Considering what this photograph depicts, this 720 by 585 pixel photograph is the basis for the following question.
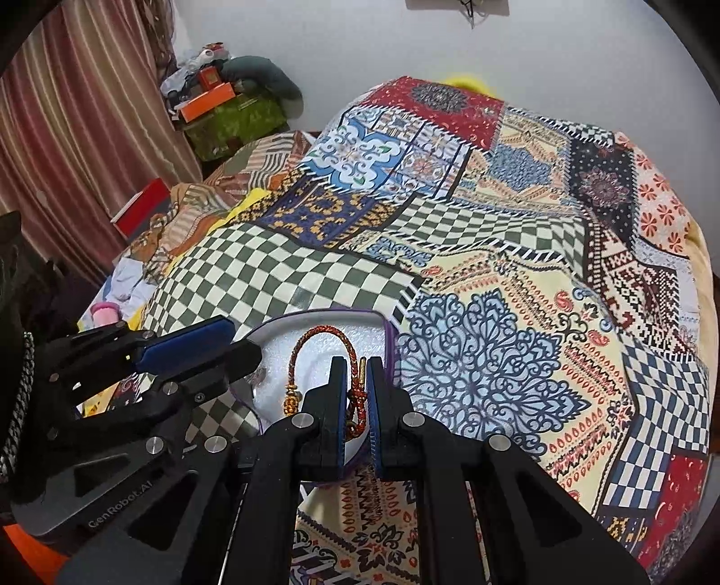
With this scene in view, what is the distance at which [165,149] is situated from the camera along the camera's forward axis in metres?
1.213

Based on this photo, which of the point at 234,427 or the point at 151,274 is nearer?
the point at 234,427

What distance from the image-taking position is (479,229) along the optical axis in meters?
0.251

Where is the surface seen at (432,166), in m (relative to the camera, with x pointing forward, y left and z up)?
(0.351, -0.116, 0.185)

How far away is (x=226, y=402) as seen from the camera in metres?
0.175

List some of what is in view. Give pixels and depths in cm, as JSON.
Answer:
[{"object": "white-lined tray", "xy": [315, 356], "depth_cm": 15.9}]

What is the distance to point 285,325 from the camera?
0.549 feet

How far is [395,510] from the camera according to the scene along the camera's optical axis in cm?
10.5

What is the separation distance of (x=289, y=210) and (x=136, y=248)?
71.7 cm

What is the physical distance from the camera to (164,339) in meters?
0.115

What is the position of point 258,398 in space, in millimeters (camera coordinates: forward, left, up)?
(153, 55, -60)

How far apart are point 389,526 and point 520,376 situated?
11.1 cm

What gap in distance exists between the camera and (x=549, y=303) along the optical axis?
0.163 metres

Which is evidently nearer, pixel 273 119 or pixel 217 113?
pixel 217 113

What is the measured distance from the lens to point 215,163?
1.384m

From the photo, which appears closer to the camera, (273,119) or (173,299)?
(173,299)

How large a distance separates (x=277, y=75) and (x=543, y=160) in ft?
4.451

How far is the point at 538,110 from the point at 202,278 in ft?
4.244
